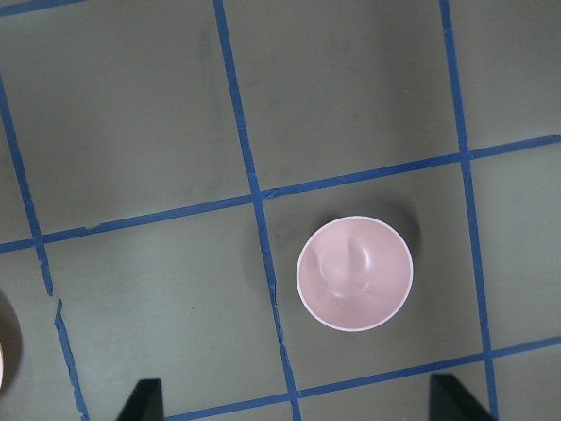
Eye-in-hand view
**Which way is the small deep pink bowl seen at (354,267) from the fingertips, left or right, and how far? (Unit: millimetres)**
right by 90 mm

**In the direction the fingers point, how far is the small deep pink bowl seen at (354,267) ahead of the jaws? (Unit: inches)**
13.1 in

